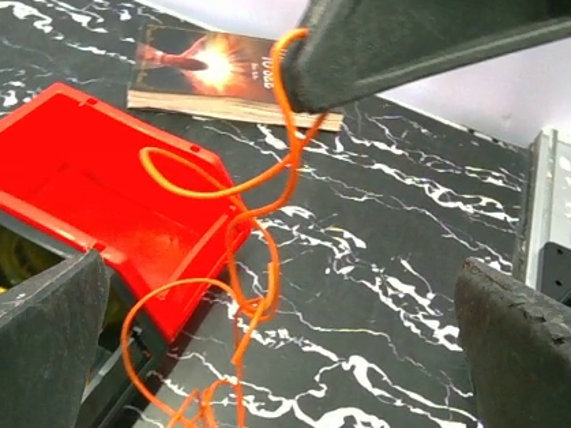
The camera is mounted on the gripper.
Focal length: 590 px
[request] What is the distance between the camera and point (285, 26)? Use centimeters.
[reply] Maybe 69.9 cm.
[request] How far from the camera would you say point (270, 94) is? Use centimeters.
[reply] Around 59.6 cm.
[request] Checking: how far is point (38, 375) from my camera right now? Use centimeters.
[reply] The depth is 11.1 cm.
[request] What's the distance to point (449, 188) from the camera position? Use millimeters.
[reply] Estimated at 577 mm.
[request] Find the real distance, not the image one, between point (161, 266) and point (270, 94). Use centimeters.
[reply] Roughly 23.5 cm in a straight line.
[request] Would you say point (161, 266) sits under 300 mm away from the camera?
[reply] No.
